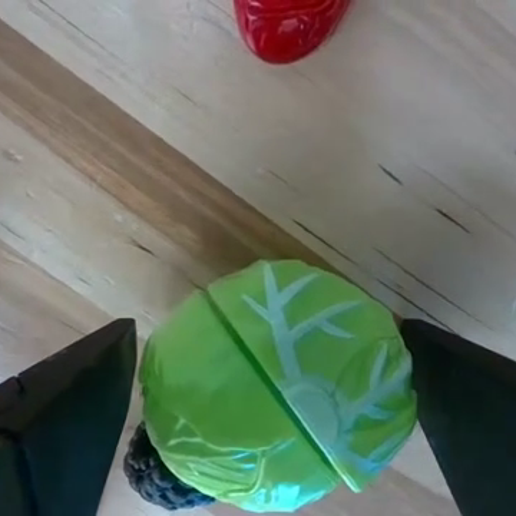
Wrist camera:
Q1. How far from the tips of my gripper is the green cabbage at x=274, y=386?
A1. Approximately 0.031m.

